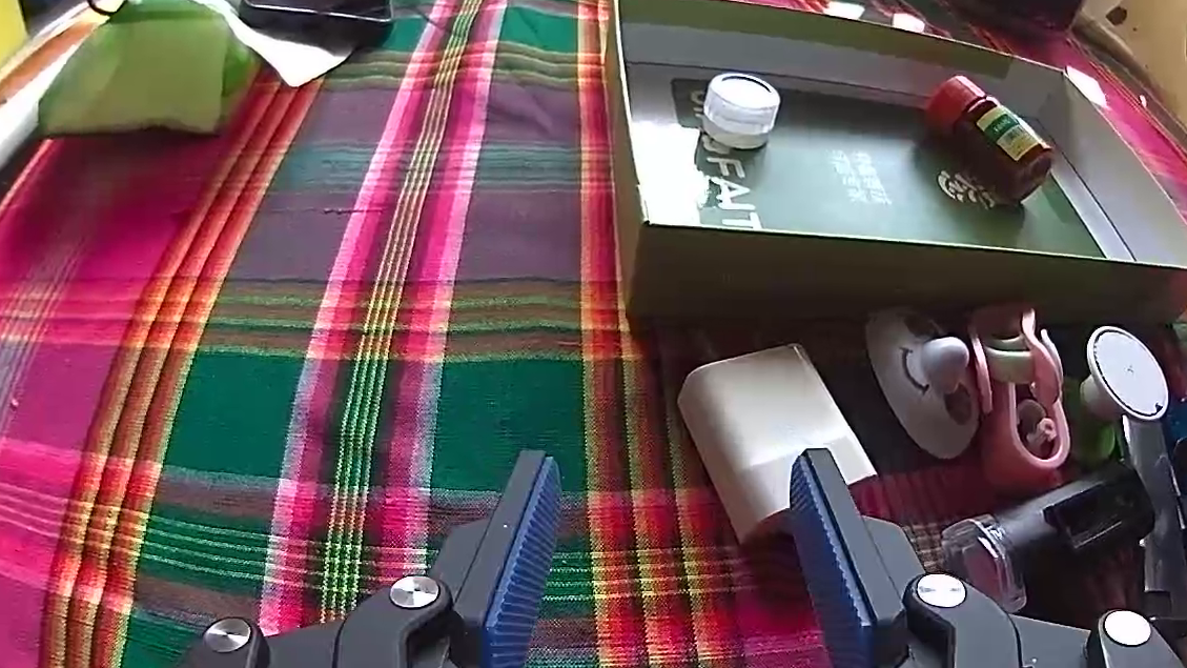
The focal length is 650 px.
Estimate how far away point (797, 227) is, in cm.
21.5
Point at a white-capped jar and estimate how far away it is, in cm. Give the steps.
Location: (741, 108)
Edge pixels: (698, 113), (777, 113)
Apparent span = 777 - 698 = 79 px
Actual span ≈ 3.0 cm
Depth = focal length · actual span / apparent span = 650 · 3.0 / 79 = 24.7 cm
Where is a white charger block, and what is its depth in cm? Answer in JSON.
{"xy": [768, 427], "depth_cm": 14.2}
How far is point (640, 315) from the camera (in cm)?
17.6
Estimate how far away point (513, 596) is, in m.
0.081
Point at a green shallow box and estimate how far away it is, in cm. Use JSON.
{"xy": [883, 275], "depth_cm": 17.3}
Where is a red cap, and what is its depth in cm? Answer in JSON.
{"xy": [955, 100], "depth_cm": 25.6}
